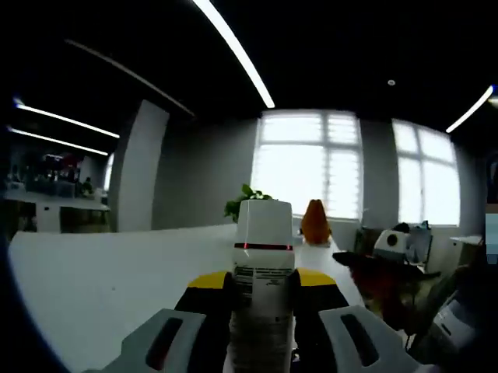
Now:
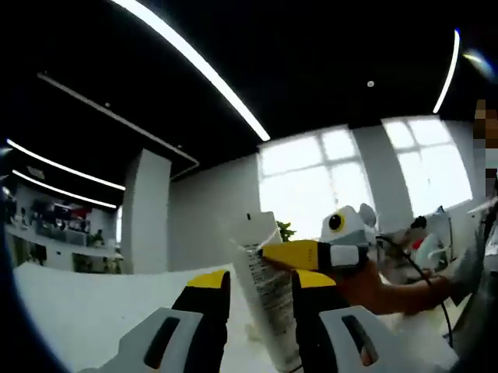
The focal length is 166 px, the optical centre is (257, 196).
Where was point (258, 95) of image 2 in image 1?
[273, 62]
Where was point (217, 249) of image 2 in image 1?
[202, 206]
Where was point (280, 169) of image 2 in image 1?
[279, 138]
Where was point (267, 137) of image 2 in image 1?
[272, 105]
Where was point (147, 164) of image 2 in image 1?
[145, 114]
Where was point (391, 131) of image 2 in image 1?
[398, 132]
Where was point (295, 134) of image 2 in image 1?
[301, 108]
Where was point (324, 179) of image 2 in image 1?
[321, 159]
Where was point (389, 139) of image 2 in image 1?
[394, 139]
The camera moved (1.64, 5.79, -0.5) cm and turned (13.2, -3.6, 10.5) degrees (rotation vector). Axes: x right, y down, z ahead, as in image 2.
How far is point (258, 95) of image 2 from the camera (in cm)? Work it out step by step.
In image 1: (273, 62)
Lens distortion: too large to triangulate
Depth by eye ≈ 204.8 cm
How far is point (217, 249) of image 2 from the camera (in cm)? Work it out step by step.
In image 1: (202, 206)
Lens distortion: small
Corrected for the turn = (202, 206) rotated by (-13.2, 3.6, -10.5) degrees = (217, 254)
Disparity in y = 254 - 249 = 5 px, too small to triangulate
Depth by eye ≈ 279.5 cm
